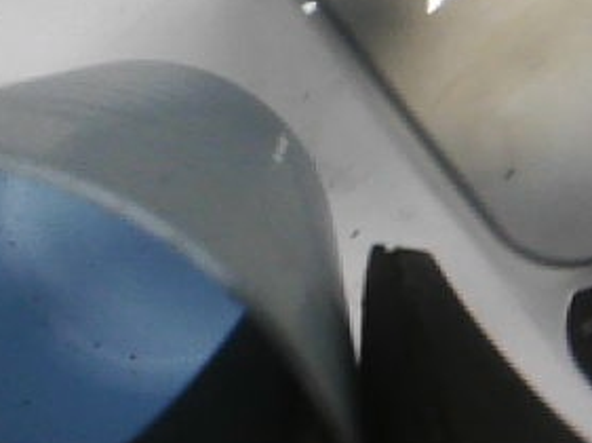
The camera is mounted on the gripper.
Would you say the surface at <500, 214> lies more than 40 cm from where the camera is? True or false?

false

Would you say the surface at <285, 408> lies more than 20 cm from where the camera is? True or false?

false

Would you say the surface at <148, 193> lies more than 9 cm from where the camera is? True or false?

true

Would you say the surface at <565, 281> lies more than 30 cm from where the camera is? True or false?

false

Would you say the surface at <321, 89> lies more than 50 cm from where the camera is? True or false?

false

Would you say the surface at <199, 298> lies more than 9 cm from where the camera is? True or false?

true

